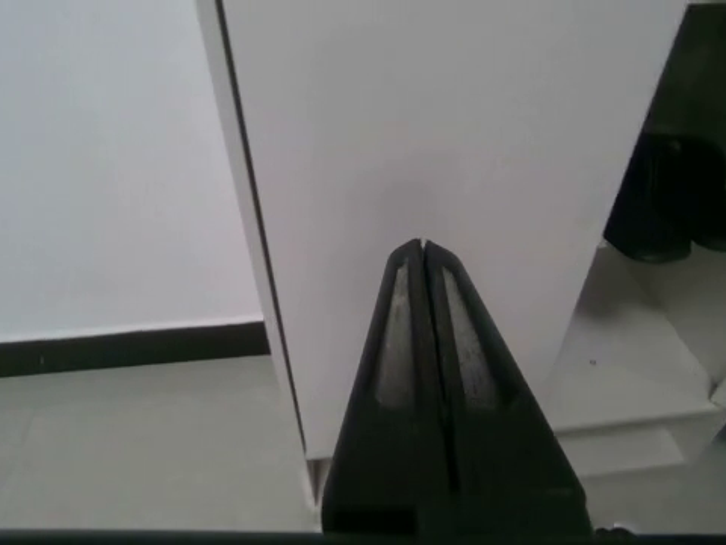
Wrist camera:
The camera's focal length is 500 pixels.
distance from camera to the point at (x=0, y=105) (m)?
That's 0.577 metres.
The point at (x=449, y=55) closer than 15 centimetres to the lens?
no
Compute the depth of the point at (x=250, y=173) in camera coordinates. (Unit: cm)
31.2 centimetres, roughly.
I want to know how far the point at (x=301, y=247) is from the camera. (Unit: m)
It's roughly 0.354 metres from the lens.
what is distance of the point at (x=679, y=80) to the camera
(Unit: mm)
I'd say 626 millimetres.
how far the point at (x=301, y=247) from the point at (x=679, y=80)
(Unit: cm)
It's about 57.8 centimetres.
